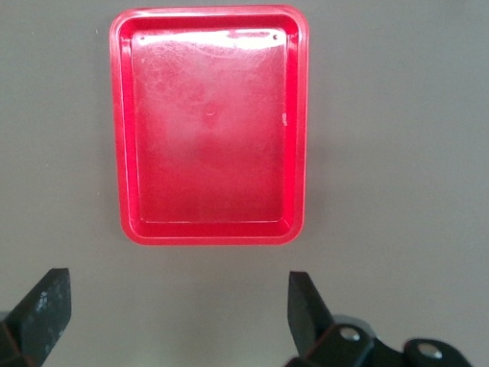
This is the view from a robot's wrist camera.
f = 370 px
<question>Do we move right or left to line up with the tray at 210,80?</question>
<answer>Confirmed: right.</answer>
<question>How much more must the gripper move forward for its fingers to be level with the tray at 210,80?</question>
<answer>About 379 millimeters along the axis.</answer>
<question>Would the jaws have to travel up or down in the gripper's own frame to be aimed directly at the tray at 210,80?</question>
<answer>It's up in the gripper's frame.</answer>
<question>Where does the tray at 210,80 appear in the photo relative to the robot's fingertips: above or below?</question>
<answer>The tray at 210,80 appears above the robot's fingertips in the photo.</answer>
